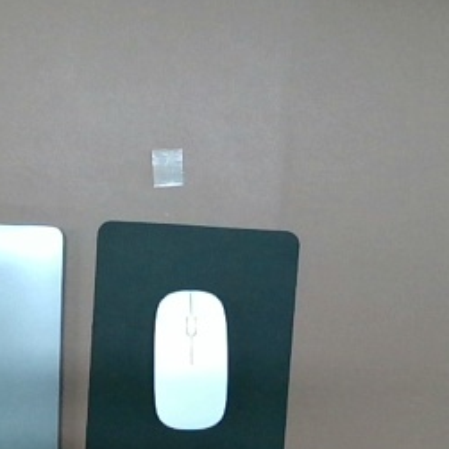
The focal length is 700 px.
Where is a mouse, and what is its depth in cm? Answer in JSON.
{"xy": [192, 328], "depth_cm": 55.6}
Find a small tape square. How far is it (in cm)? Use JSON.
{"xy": [167, 161], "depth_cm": 55.2}
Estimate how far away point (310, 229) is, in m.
0.556
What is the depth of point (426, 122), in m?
0.552
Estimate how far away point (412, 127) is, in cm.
55.2
